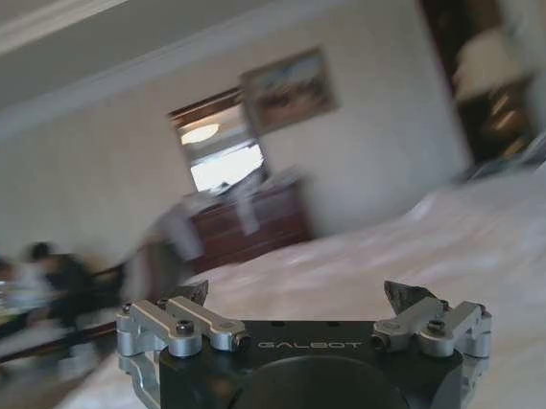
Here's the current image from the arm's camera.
Prompt: the depth at the surface at (x=62, y=107)? Use cm. Roughly is fine.
Response: 379

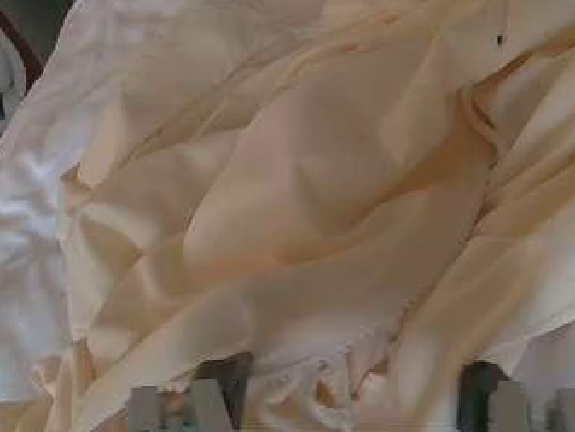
Prompt: the depth at the surface at (x=528, y=325)? Use cm. Roughly is fine.
Response: 22

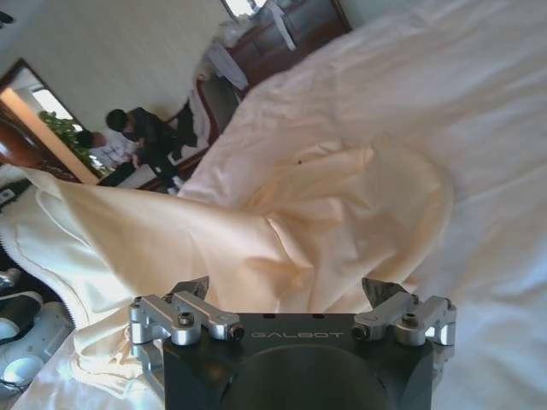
Prompt: the depth at the surface at (x=103, y=26)? Use cm. Roughly is fine.
Response: 349

